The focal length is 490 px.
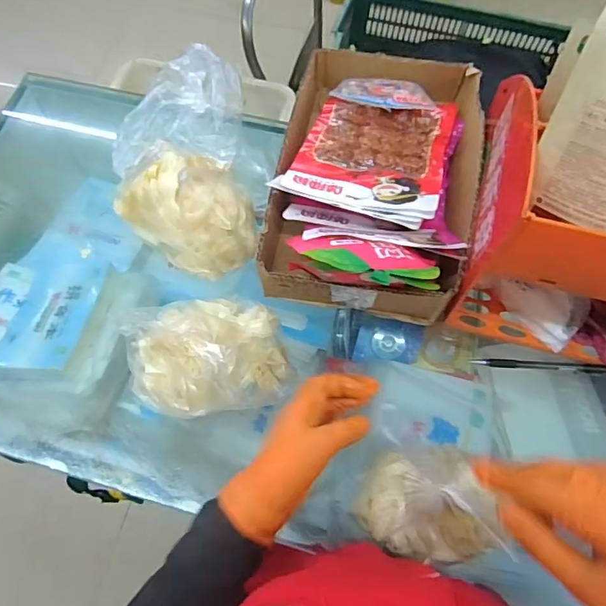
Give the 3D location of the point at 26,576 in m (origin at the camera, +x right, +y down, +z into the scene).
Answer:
(-0.916, 0.906, 1.549)

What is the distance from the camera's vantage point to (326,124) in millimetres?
637

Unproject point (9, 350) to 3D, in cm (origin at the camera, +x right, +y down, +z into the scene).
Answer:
(-40.9, 6.6, 65.5)

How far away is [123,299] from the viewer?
72.6 cm

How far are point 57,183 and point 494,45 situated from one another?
1.105 m

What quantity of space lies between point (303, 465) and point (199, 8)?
2.581 meters

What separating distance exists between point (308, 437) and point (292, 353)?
332 millimetres

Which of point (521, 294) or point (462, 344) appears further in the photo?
point (462, 344)

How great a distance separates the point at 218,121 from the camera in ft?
2.256

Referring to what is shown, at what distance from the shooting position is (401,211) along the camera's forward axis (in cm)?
53.1

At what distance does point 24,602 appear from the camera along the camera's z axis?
1.508 m

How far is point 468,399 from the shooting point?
2.055ft

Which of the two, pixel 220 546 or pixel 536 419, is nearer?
pixel 220 546

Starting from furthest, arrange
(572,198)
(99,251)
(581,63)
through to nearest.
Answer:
(99,251), (572,198), (581,63)

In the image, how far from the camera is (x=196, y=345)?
18.51 inches

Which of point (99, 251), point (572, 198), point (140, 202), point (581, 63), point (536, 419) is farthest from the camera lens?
point (99, 251)

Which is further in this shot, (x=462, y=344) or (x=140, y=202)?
(x=462, y=344)

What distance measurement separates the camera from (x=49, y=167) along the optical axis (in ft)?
3.346

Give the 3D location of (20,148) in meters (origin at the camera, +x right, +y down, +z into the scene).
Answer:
(-0.594, -0.323, 0.998)

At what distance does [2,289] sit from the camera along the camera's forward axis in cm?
76.2

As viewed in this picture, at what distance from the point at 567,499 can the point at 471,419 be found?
33.0 centimetres

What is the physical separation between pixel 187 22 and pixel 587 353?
8.114 feet

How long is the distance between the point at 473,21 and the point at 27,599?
2143mm
